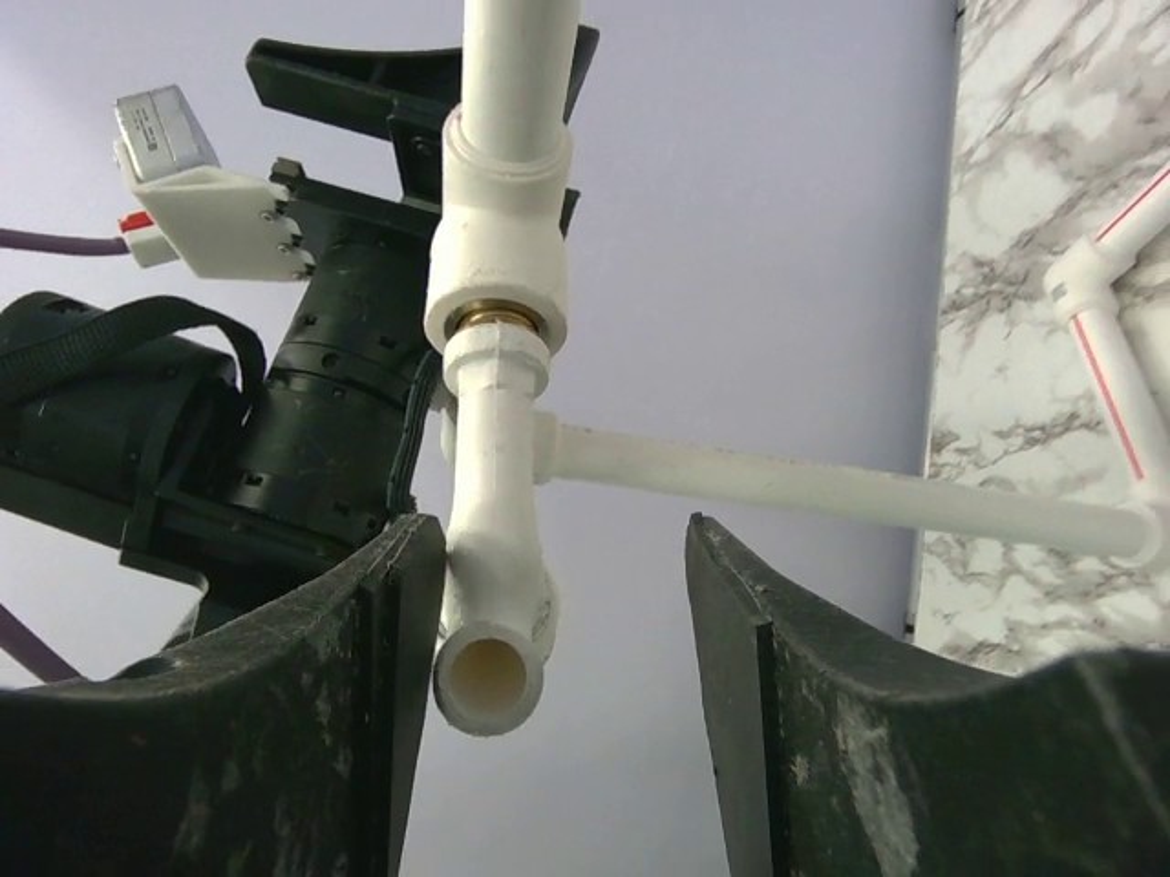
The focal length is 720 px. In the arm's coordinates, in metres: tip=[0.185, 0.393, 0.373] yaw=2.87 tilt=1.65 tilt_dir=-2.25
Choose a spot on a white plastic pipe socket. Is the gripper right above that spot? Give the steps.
White plastic pipe socket: at (501, 607)
Where the gripper would land: (562, 537)
Offset right in the image ≈ -0.011 m
Offset up in the image ≈ -0.011 m
Image right, in the arm's axes = (cos(yaw), sin(yaw)) = (cos(2.87), sin(2.87)) = (-0.963, 0.268)
Image up, in the arm's axes = (-sin(yaw), cos(yaw)) = (-0.268, -0.963)
Move = offset right × image right + offset up × image up = -0.011 × (-0.963, 0.268) + (-0.011) × (-0.268, -0.963) = (0.014, 0.008) m
New position = tip + move = (0.185, 0.393) + (0.014, 0.008) = (0.199, 0.401) m
Distance to move = √(0.014² + 0.008²) = 0.016 m
Lined up (within 0.02 m)? 0.016 < 0.02, so yes
